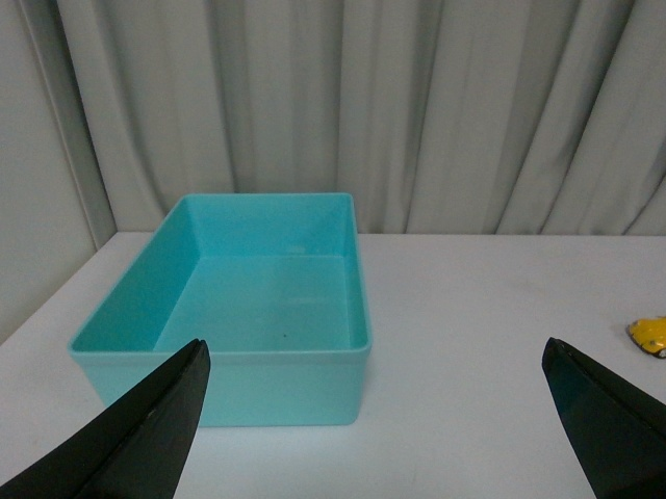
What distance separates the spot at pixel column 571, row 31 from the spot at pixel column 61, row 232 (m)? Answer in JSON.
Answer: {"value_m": 0.72}
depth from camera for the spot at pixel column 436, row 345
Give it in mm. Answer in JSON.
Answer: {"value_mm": 464}
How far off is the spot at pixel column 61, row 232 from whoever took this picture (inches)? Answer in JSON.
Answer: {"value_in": 22}
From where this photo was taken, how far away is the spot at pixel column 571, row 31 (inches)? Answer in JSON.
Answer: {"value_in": 20}
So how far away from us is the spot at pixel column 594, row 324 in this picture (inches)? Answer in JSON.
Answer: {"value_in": 20}
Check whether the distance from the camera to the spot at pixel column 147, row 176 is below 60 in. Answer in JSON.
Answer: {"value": true}
